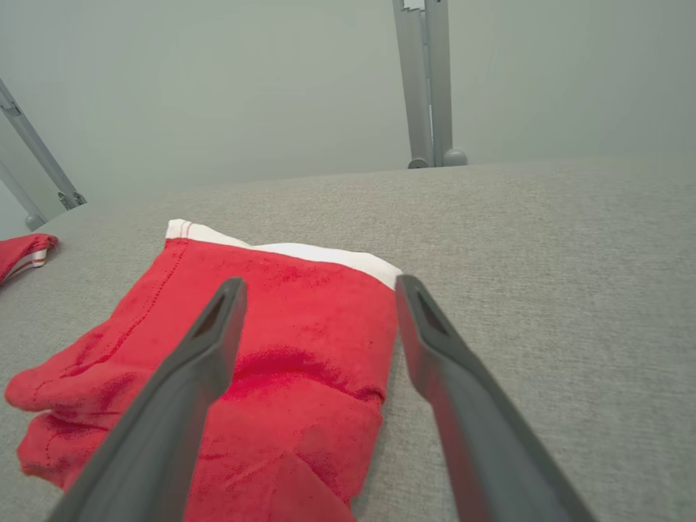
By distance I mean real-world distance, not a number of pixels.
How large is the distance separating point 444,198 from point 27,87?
981mm

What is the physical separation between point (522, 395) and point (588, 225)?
0.13 m

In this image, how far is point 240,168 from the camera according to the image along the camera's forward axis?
73.9cm

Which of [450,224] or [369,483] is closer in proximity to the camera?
[369,483]

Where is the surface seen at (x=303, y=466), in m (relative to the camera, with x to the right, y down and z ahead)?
(-0.014, 0.064, 0.117)

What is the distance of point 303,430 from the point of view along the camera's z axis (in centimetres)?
13.6

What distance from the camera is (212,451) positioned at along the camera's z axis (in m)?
0.11

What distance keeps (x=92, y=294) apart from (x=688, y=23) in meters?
0.69

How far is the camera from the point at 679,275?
0.672 feet

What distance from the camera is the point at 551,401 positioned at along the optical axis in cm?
16.5

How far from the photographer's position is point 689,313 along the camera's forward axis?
187mm

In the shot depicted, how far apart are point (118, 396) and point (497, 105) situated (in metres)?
0.59

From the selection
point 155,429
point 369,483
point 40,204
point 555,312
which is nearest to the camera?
point 155,429

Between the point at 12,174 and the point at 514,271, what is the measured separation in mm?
1093

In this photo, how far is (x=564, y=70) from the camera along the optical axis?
50.7 cm

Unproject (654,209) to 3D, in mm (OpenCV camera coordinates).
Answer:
(191, -33, 251)

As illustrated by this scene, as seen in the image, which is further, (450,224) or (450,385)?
(450,224)

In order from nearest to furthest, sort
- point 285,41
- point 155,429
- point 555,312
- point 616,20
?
point 155,429, point 555,312, point 616,20, point 285,41

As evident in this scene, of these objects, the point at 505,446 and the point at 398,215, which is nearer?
the point at 505,446

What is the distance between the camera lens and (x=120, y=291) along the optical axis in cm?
29.0

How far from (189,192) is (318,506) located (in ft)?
1.32

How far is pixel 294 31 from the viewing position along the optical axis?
55.5 centimetres

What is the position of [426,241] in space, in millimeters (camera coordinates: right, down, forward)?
(52, -13, 261)
